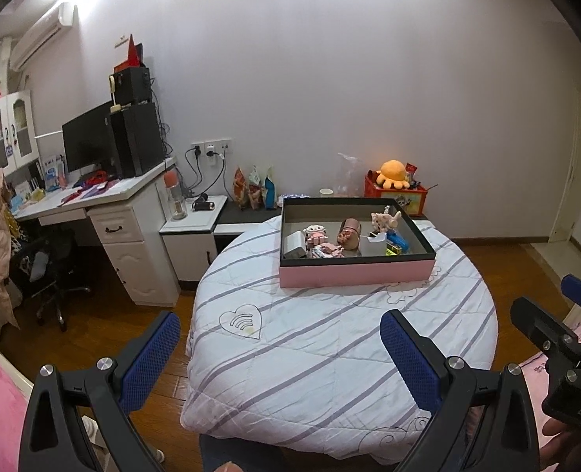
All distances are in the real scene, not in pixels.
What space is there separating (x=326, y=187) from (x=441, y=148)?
0.824 metres

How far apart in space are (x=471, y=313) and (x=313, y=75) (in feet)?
4.168

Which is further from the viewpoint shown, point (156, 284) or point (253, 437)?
point (156, 284)

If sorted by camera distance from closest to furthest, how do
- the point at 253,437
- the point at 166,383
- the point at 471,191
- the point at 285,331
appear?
the point at 253,437, the point at 285,331, the point at 166,383, the point at 471,191

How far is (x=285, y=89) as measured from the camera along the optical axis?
1134 millimetres

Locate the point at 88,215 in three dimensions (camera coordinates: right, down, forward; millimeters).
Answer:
(-997, -109, 888)

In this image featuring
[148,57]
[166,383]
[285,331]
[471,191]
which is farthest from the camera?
[471,191]

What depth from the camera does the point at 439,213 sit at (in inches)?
59.88

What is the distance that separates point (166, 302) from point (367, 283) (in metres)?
1.236

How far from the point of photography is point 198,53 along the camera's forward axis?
98.7 centimetres

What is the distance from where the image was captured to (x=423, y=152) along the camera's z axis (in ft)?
4.237

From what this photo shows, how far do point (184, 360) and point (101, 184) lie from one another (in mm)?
1027

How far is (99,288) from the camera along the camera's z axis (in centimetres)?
134.5

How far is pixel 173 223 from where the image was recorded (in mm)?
1198

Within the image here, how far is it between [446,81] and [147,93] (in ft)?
5.782

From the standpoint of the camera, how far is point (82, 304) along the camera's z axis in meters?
1.191

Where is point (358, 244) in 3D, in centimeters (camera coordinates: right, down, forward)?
(13.7, 1.7, 47.6)

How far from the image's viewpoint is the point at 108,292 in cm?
132.6

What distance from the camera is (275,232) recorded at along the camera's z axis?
560mm

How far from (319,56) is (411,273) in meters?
1.211

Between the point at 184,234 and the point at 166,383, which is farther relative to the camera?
the point at 184,234

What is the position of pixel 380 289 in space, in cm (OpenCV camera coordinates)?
(15.7, 9.3, 39.3)

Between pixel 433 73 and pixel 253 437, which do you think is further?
pixel 433 73
